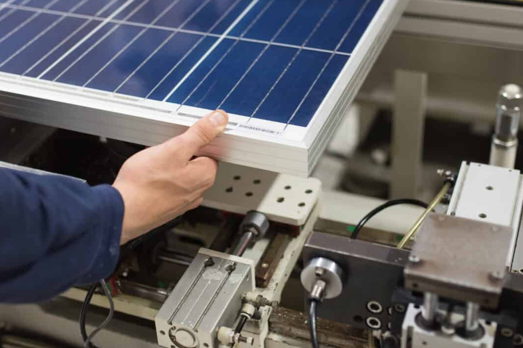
the white metal block with holes @ column 264, row 194 depth value ... 1.28 metres
